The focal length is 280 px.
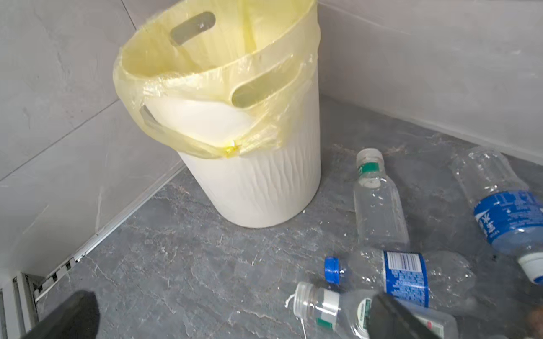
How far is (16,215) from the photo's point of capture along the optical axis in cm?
47.7

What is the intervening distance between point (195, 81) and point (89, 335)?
21.2cm

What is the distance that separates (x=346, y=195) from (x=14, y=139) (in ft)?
1.895

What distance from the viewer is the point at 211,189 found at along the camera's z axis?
0.435m

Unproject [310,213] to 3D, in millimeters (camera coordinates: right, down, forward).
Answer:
(60, 67, 492)

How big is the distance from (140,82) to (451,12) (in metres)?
0.455

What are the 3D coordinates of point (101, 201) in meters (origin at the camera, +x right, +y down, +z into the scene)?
(-0.384, 0.067, 0.591)

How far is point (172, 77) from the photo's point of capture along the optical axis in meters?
0.254

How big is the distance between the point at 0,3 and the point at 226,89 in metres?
0.391

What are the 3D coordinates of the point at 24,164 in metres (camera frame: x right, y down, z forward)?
(-0.448, -0.007, 0.451)

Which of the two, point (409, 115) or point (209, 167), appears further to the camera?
point (409, 115)

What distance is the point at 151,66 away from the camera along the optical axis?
1.280 feet

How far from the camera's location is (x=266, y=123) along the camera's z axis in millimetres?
311

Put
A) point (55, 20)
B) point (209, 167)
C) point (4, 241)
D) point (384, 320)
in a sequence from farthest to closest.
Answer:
point (4, 241)
point (55, 20)
point (209, 167)
point (384, 320)

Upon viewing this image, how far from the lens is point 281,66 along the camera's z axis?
11.08 inches

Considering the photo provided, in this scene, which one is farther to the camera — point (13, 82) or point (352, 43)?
point (352, 43)

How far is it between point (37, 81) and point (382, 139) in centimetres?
62.2

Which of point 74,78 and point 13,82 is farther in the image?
point 74,78

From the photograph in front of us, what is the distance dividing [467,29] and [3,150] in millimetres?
760

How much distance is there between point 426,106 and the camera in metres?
0.565

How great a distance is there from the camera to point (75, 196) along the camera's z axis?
1.786 feet

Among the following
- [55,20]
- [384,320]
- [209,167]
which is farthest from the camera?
[55,20]

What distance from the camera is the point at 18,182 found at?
0.456m
